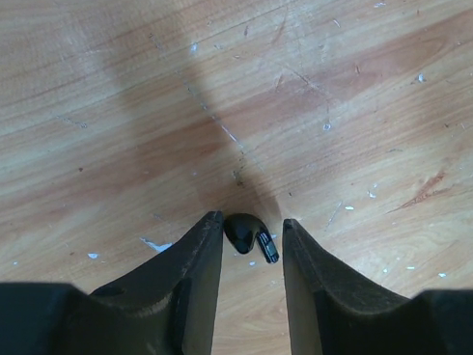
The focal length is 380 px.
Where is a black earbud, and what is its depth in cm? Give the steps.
Location: (243, 228)
Opposite edges: (237, 250), (267, 228)
Size in pixels = √((267 - 237)² + (250 - 228)²) = 37 px
Real size ≈ 1.5 cm
Distance = focal length · real size / size in pixels = 380 · 1.5 / 37 = 15.4 cm
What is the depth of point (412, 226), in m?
0.17
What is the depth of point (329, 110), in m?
0.14
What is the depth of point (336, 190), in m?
0.16
